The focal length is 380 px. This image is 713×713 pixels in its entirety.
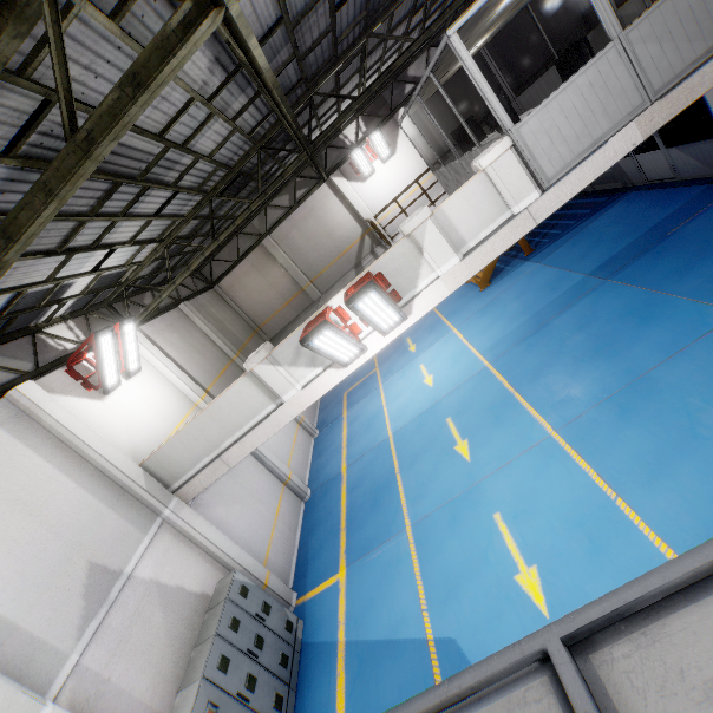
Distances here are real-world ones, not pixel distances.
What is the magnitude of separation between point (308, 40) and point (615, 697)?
32.4 feet

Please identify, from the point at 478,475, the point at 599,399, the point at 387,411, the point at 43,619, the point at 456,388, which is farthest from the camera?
the point at 387,411

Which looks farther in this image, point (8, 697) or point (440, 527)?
point (440, 527)

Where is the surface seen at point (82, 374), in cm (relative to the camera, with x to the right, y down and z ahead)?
(-668, 44, 907)

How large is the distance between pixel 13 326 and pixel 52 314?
1.06 metres

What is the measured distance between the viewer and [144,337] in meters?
11.5

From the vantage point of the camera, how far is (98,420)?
8.63m

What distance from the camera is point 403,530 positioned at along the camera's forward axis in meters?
9.00

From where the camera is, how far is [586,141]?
6.46 m

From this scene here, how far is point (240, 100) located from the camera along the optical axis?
7398 mm

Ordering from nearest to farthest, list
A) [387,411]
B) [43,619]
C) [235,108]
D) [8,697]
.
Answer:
[8,697]
[43,619]
[235,108]
[387,411]

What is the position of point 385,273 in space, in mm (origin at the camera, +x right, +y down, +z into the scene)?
(543, -1582, 7148)

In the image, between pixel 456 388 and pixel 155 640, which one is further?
pixel 456 388

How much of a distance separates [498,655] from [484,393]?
990 centimetres

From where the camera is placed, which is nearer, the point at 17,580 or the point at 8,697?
the point at 8,697

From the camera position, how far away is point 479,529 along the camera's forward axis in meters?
7.60

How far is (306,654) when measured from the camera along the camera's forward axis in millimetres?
8191

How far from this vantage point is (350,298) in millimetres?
6100

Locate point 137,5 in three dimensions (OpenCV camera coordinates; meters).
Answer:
(-2.32, -3.72, 3.90)

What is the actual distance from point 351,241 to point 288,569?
1394cm

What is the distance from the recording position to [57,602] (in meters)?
5.95

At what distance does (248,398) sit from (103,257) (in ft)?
15.8

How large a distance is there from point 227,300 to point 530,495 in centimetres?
1614
